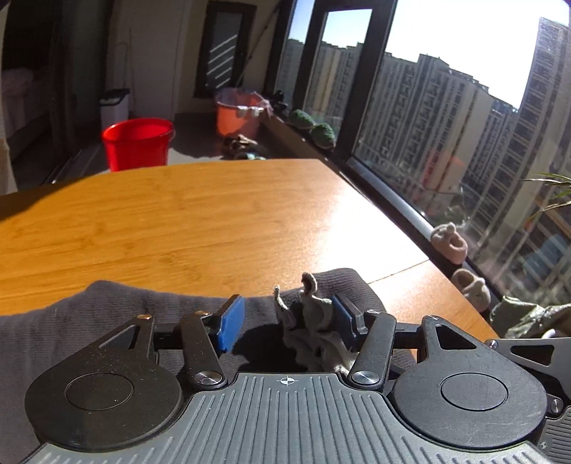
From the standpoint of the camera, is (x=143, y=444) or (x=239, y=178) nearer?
(x=143, y=444)

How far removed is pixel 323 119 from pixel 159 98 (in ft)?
4.768

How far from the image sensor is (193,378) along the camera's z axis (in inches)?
2.39

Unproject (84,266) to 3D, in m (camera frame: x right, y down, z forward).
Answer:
(-0.179, 0.026, 0.186)

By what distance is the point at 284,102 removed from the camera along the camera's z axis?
81.78 inches

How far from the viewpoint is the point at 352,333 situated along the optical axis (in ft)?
0.311

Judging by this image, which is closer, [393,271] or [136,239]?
[136,239]

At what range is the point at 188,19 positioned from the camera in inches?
62.63

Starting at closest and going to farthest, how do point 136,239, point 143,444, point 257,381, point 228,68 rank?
point 143,444 → point 257,381 → point 136,239 → point 228,68

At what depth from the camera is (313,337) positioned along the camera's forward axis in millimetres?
137

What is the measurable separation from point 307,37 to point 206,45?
94.2 cm

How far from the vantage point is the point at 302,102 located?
1790mm

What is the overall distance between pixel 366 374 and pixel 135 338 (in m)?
0.076

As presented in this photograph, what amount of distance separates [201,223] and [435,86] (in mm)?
1138

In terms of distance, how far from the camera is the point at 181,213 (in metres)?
0.271

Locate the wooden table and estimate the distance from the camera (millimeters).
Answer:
(186,221), 263 millimeters

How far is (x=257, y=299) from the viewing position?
0.199 metres

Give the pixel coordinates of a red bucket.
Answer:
(137, 143)

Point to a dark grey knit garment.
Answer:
(107, 321)

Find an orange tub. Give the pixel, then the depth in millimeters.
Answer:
(239, 114), 1769 millimeters

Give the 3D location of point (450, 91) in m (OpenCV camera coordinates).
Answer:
(0.674, -0.601, 0.831)
